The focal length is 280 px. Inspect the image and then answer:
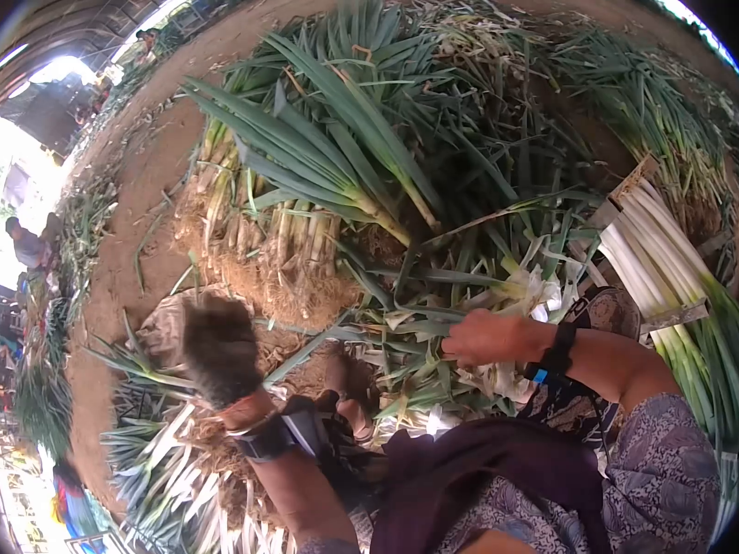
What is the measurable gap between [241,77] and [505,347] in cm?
96.3

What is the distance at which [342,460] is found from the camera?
12.66 inches

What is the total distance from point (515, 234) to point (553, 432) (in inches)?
18.34

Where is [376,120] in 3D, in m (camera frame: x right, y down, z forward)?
(0.016, -0.331, 0.537)

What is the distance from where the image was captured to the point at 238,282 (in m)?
0.74

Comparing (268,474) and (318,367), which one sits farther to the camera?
(318,367)

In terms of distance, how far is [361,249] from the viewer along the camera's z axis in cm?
68.4

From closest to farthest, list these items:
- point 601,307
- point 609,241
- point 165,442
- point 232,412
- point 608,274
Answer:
point 232,412
point 601,307
point 609,241
point 608,274
point 165,442

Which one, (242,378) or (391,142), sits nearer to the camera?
(242,378)

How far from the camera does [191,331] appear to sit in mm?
244

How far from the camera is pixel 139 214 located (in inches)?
48.65

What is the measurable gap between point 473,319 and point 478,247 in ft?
0.98

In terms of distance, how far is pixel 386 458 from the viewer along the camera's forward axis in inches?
14.57

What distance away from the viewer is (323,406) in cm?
45.6

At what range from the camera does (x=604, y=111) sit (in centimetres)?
68.2

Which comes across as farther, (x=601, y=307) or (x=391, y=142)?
(x=391, y=142)

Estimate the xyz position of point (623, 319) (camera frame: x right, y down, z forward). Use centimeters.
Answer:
(31.8, 4.8, 24.4)

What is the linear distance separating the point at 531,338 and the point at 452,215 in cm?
45.3

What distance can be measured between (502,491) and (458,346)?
21.0 cm

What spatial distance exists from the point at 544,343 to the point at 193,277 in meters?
1.13

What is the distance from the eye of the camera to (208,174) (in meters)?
0.67

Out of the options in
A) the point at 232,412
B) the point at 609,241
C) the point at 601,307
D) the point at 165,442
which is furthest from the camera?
the point at 165,442

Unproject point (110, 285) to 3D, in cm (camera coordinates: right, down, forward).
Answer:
(-165.6, 3.0, 124.8)
